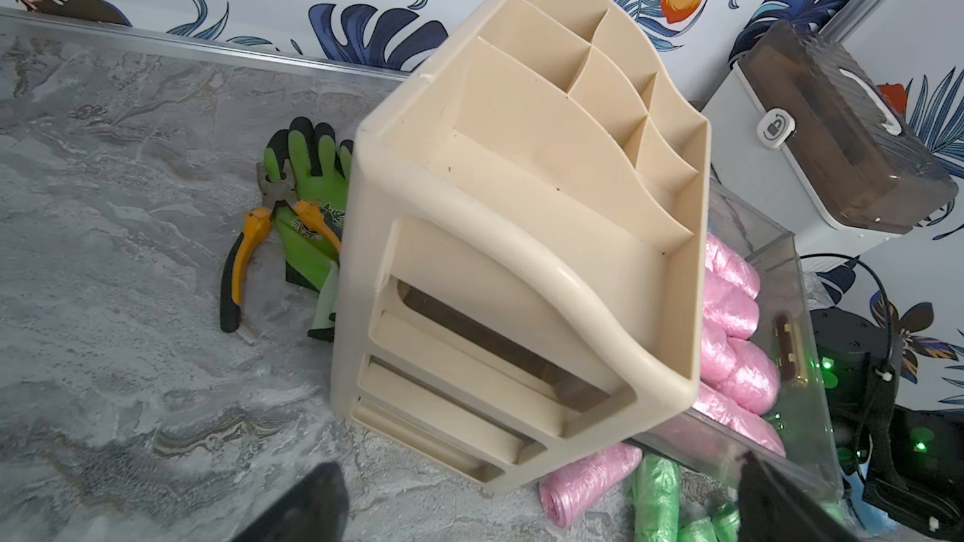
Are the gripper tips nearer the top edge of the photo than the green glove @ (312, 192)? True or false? False.
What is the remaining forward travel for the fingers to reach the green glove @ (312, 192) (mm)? Around 333 mm.
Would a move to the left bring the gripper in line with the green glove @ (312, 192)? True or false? True.
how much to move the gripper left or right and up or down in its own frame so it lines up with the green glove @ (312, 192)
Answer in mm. Left by 227 mm, then down by 60 mm.
